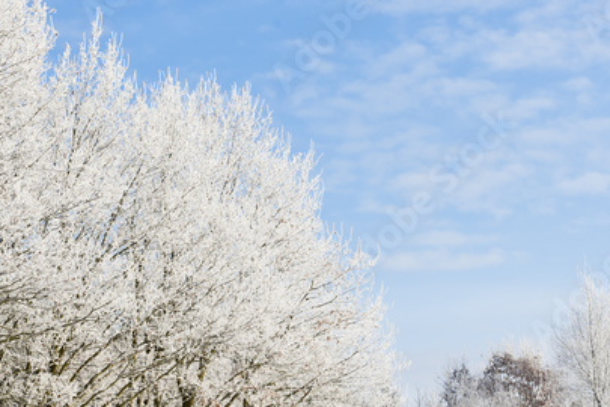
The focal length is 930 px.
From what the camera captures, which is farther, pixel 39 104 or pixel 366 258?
pixel 366 258

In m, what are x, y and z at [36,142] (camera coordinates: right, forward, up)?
(-4.58, 15.66, 1.04)

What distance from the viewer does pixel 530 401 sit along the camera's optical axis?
40222mm

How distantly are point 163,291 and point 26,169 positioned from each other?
15.2ft

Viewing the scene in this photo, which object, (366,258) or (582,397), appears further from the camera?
(582,397)

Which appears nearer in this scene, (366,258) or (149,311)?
(149,311)

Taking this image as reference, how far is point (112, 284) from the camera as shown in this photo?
17.4m

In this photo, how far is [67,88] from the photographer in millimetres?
18473

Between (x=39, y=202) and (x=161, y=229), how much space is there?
160 inches

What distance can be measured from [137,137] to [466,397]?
90.2 ft

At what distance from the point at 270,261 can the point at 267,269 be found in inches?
15.1

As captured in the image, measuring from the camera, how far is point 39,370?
18476 mm

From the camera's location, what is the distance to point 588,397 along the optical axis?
35.0 meters

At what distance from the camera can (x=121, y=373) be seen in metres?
18.9

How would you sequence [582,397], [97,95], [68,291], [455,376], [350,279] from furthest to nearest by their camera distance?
1. [455,376]
2. [582,397]
3. [350,279]
4. [97,95]
5. [68,291]

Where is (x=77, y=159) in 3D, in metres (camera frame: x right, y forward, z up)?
(-4.38, 17.69, 0.85)

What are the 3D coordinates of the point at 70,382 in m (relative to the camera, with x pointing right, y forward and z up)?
(-4.72, 18.27, -3.58)

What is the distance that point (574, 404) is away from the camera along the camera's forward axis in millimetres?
35558

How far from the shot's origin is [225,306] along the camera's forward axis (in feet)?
62.6

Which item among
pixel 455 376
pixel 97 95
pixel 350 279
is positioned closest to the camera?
pixel 97 95

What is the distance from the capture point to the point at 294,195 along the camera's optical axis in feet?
74.5

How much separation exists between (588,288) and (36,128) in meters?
26.3

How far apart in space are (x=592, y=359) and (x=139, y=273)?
22231 mm
